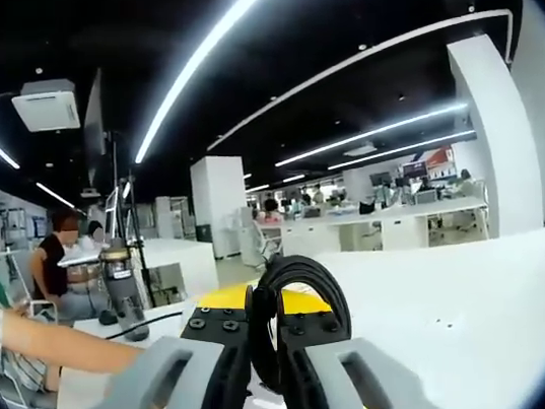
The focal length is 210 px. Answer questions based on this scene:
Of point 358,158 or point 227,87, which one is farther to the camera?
point 358,158

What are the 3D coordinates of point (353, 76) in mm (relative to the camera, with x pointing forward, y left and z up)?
(2518, -1187, 1814)

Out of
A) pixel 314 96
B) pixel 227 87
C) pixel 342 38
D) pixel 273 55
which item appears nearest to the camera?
pixel 342 38

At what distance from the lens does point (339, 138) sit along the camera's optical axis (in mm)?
4331

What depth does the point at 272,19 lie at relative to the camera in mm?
1527

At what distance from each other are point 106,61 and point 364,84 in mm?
3520

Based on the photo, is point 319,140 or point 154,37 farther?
point 319,140

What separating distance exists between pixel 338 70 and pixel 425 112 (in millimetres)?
2371

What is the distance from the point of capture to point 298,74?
247.4 cm

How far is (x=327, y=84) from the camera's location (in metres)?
2.746

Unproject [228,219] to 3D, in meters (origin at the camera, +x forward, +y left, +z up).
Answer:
(4.458, 0.919, -0.325)

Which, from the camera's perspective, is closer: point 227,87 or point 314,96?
point 227,87

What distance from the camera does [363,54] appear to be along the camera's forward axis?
1.950m

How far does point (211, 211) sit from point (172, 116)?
2057mm

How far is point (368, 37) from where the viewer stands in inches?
66.84

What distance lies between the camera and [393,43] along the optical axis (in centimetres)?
165.3

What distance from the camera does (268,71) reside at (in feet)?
7.759

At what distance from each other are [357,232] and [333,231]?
1.737ft

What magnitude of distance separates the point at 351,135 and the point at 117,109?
4.429 metres

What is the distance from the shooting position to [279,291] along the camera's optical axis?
0.349 feet

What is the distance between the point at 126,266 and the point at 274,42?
2.452m

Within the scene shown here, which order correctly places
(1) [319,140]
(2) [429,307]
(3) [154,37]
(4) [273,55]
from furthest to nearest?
(1) [319,140]
(4) [273,55]
(3) [154,37]
(2) [429,307]

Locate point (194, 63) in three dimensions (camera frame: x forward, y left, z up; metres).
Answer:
(1.722, 0.782, 1.426)
